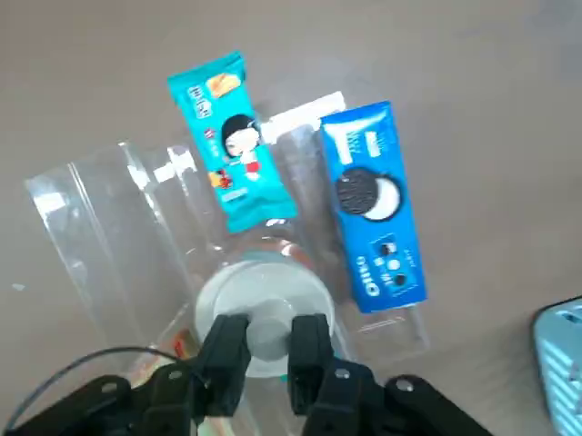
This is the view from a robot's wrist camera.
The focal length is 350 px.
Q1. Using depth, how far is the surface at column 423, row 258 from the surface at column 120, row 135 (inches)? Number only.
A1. 13.8

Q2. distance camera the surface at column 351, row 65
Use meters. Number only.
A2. 0.358

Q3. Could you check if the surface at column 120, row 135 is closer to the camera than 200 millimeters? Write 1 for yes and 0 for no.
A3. 0

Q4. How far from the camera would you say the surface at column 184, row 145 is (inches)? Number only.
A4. 14.5

